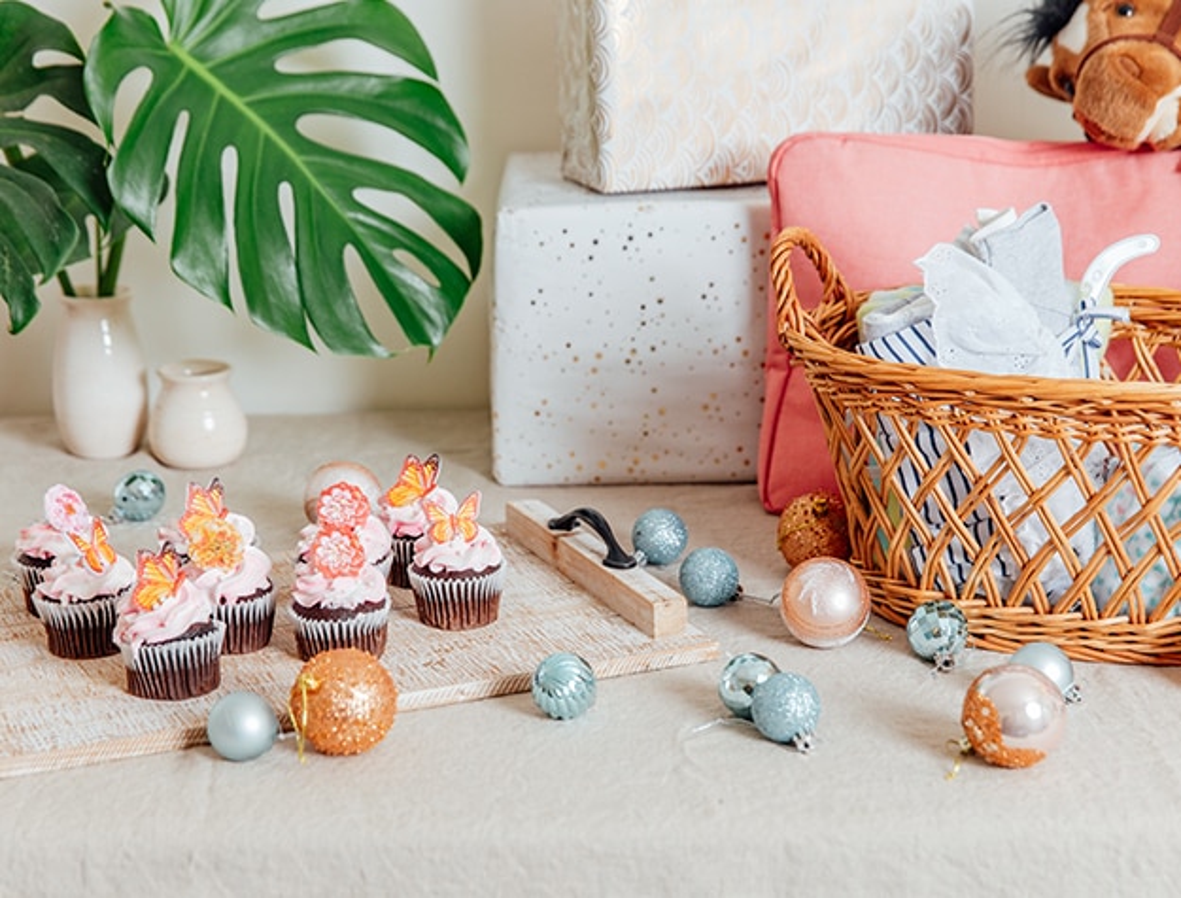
how far away is the cupcake at pixel (229, 569) from the camera in this shot
Options: 0.79 meters | 1.50 meters | 0.42 meters
1.50 meters

how wide would u say the pink frosted cupcake at pixel (169, 632) is
Options: 0.11 meters | 0.07 meters
0.07 meters

Real size comparison: the small white vase at pixel (99, 377) versus the chocolate cupcake liner at pixel (176, 666). Which is bigger?
Options: the small white vase | the chocolate cupcake liner
the small white vase

